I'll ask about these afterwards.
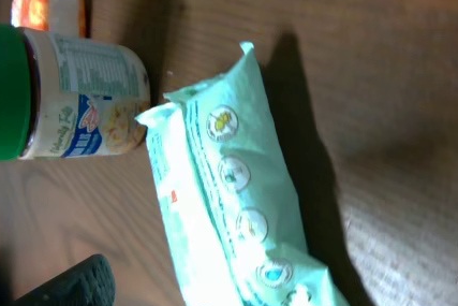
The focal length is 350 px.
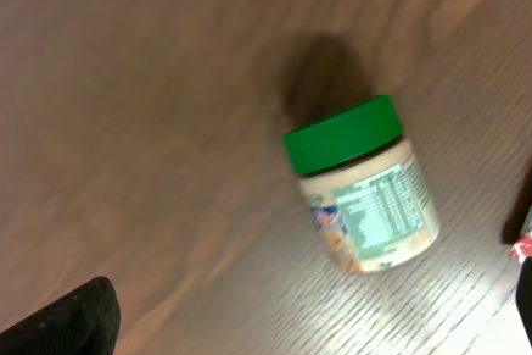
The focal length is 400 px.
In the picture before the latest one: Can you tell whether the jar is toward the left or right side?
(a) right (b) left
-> b
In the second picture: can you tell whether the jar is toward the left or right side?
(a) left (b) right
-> b
